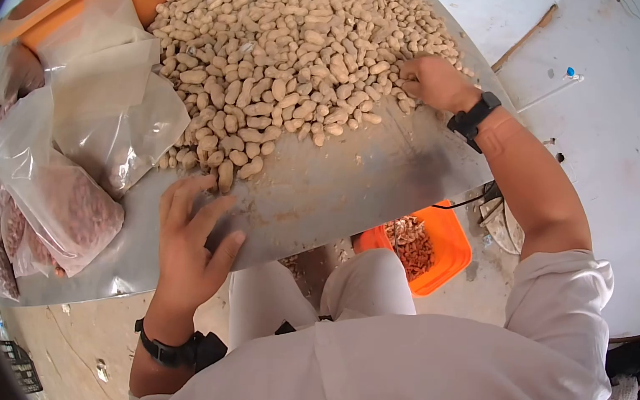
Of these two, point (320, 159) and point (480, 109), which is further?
point (320, 159)

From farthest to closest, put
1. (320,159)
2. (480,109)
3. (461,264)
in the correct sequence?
1. (461,264)
2. (320,159)
3. (480,109)

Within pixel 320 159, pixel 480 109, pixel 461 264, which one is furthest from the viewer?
pixel 461 264

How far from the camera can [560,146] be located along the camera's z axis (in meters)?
1.167

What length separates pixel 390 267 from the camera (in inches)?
22.98

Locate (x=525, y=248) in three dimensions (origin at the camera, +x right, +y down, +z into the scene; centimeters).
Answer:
(24.9, 6.7, 23.7)

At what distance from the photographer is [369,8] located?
41.8cm

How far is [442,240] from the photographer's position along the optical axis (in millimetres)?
949

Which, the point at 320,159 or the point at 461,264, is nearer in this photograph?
the point at 320,159

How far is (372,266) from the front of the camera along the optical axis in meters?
0.597

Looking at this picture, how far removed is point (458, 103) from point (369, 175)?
15.0 cm

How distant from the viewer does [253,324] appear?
47.7cm

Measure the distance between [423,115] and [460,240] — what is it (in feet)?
2.140

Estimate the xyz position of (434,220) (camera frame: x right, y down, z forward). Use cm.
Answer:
(46.0, 8.7, 96.1)

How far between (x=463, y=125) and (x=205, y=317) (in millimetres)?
1042

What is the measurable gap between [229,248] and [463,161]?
362 mm

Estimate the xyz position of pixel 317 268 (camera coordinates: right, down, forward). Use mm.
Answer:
(-14, 285, 1050)

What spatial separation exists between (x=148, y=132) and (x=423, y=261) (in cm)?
103.7

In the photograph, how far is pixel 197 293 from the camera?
0.742 ft

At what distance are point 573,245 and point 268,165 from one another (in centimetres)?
38.0

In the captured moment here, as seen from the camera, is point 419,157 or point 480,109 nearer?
point 480,109

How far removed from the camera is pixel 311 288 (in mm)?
1015

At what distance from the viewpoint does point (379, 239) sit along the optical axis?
2.610 feet
